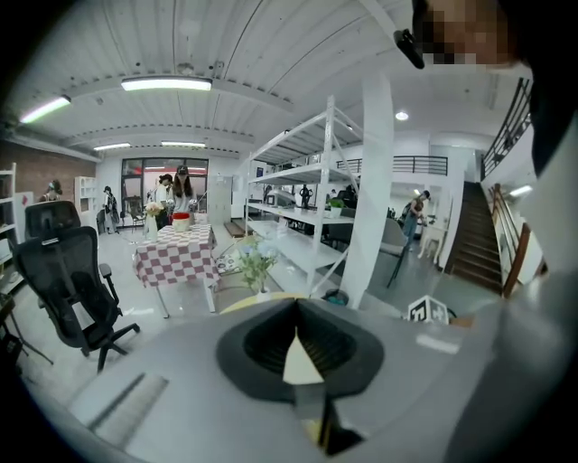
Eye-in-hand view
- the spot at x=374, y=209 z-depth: 1.10m
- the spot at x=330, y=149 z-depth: 0.88m
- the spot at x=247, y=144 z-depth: 3.52m
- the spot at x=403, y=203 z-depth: 5.20m
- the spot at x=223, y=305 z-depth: 1.32m
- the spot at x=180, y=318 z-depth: 0.98m
